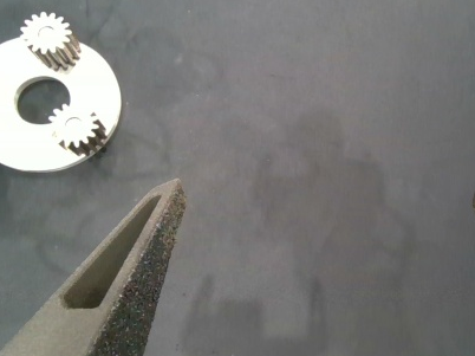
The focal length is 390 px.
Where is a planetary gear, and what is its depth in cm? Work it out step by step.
Position in the image: (79, 133)
Edge pixels: (67, 149), (87, 113)
Span in pixels = √((87 - 67)² + (149 - 113)²) = 41 px
Physical span ≈ 3.7 cm
Distance = focal length × physical span / span in pixels = 390 × 3.7 / 41 = 35.2 cm
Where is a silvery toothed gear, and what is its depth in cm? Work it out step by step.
Position in the image: (47, 37)
Edge pixels: (35, 54), (69, 28)
Span in pixels = √((69 - 35)² + (54 - 28)²) = 43 px
Physical span ≈ 3.8 cm
Distance = focal length × physical span / span in pixels = 390 × 3.8 / 43 = 34.5 cm
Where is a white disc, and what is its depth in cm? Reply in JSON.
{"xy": [17, 142], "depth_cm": 35.1}
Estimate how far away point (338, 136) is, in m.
0.403
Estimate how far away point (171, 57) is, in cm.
39.5
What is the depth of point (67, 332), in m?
0.071
